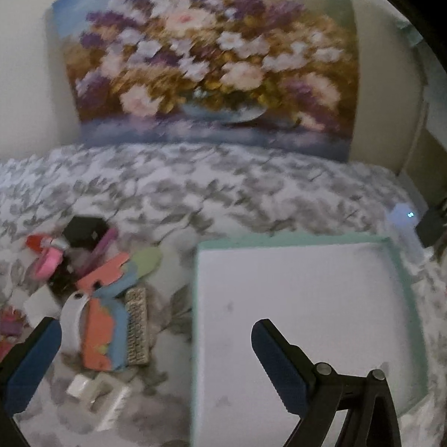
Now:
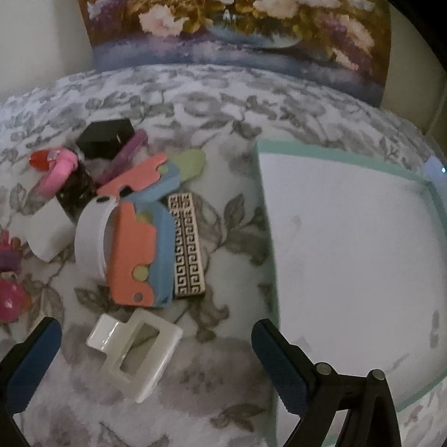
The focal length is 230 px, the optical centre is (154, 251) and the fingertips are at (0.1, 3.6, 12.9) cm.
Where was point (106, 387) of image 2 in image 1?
[81, 422]
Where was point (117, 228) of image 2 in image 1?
[88, 316]
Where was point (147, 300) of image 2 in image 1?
[106, 367]
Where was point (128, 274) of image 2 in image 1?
[94, 349]
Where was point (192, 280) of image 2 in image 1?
[139, 354]
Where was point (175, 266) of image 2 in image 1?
[127, 345]
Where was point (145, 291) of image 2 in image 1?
[105, 361]
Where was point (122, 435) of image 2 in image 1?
out of view
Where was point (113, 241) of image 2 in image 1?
[86, 324]
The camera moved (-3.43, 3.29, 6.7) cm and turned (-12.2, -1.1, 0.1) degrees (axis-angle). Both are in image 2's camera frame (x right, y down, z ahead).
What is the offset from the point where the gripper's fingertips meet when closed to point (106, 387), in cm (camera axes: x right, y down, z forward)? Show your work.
In image 1: (81, 422)
Lens distortion: too large to triangulate
Estimated depth ≈ 13.9 cm
Right of the camera ≈ -3.3 cm
Down from the camera ≈ 9.5 cm
Offset = (right, down, depth) − fingertips = (-3.3, 9.5, 13.9) − (0.1, 3.6, 12.9) = (-3.4, 5.9, 1.0) cm
Is that point where the fingertips would close? no
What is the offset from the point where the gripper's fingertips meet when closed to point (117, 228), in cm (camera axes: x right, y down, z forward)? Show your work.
In image 1: (88, 316)
Lens distortion: too large to triangulate
Estimated depth ≈ 15.0 cm
Right of the camera = (x − centre x) × depth ÷ focal length = (117 − 154) × 15.0 ÷ 230 = -2.4 cm
Down from the camera = (y − centre y) × depth ÷ focal length = (228 − 251) × 15.0 ÷ 230 = -1.5 cm
Offset = (right, down, depth) − fingertips = (-2.4, -1.5, 15.0) − (0.1, 3.6, 12.9) = (-2.5, -5.1, 2.1) cm
Is that point where the fingertips would close? no
